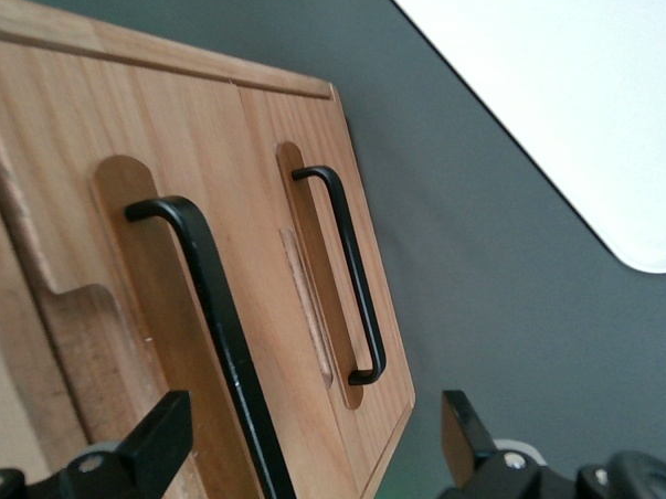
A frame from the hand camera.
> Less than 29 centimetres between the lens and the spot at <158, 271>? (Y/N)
Y
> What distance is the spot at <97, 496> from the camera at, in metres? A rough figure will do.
approx. 0.09 metres
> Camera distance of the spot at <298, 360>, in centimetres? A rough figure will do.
approx. 27 centimetres
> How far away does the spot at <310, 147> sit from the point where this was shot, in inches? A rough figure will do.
approx. 13 inches
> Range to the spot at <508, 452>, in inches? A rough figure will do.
approx. 4 inches
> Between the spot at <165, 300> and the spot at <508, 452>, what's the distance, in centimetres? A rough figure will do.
approx. 14 centimetres
